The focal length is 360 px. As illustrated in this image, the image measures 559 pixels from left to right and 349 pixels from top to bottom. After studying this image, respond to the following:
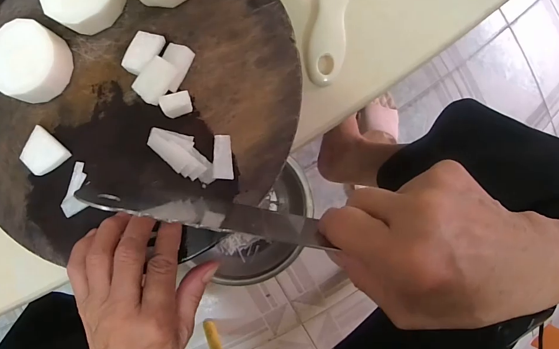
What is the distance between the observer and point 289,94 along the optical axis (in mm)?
263

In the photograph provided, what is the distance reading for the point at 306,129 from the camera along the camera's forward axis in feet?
1.002

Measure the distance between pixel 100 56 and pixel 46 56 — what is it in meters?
0.046

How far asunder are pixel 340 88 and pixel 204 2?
0.443ft

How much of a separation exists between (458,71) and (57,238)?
91.4 centimetres

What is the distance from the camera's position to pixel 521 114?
838 millimetres

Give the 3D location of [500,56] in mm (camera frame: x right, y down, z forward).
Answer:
(627, -291, 825)

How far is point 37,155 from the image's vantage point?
232 millimetres

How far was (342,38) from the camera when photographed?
11.59 inches

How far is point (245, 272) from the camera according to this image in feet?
2.488

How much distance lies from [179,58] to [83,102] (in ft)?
0.277

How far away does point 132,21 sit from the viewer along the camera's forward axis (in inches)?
9.76

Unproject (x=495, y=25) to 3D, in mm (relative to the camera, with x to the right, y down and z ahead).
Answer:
(636, -382, 831)

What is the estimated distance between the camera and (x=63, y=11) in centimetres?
20.6

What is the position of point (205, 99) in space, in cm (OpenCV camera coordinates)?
(-5.3, -5.5, 25.7)

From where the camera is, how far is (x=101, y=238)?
0.217 m
